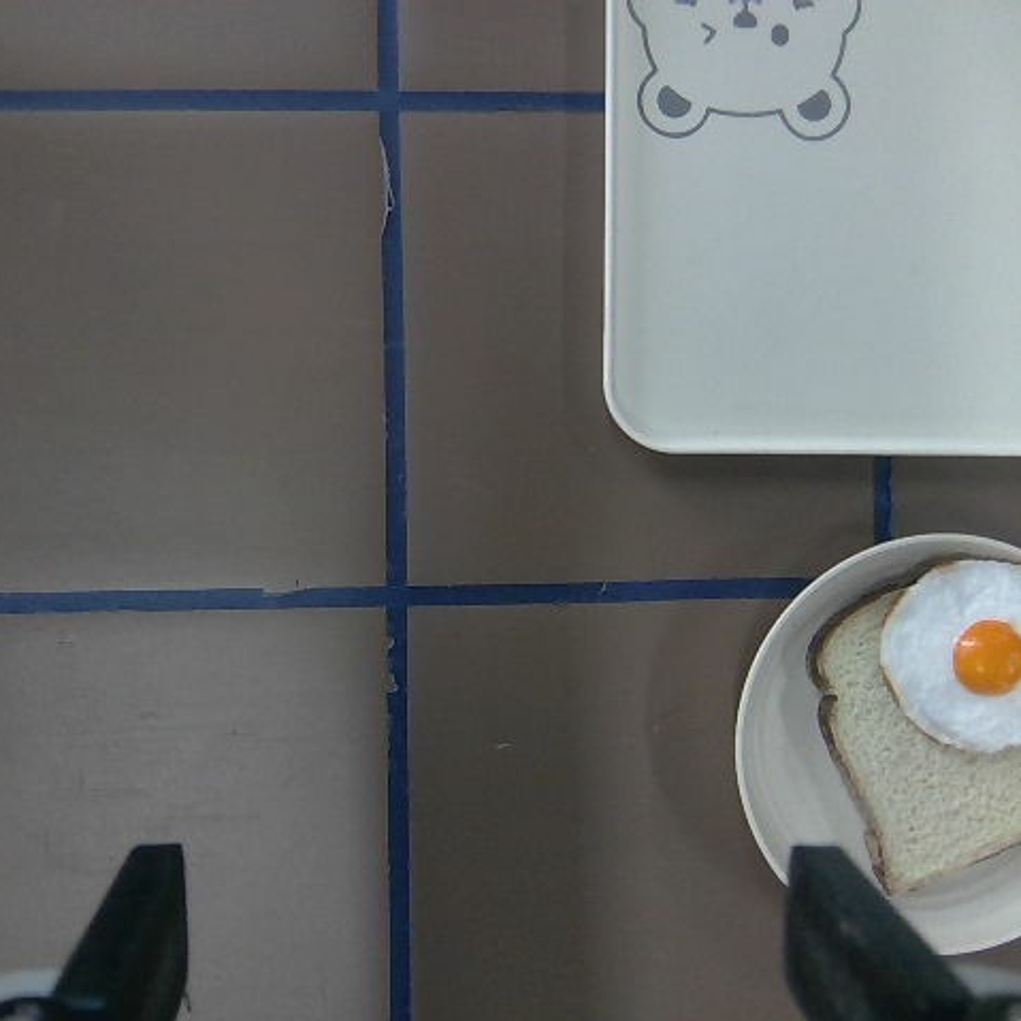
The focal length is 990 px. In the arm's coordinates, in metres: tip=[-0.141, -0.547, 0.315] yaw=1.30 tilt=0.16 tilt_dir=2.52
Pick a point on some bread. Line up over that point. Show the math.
Bread: at (943, 808)
Going straight down, the gripper lands at: (399, 657)
Offset right in the picture ≈ 0.258 m
Offset up in the picture ≈ -0.076 m
Picture right, in the arm's axes = (cos(yaw), sin(yaw)) = (cos(1.30), sin(1.30)) = (0.267, 0.964)
Picture up, in the arm's axes = (-sin(yaw), cos(yaw)) = (-0.964, 0.267)
Move = offset right × picture right + offset up × picture up = 0.258 × (0.267, 0.964) + (-0.076) × (-0.964, 0.267) = (0.142, 0.228) m
Target = tip + move = (-0.141, -0.547) + (0.142, 0.228) = (0.001, -0.319) m
Length of the move = √(0.142² + 0.228²) = 0.269 m
Already lined up (within 0.02 m)? 0.269 ≥ 0.02, so no
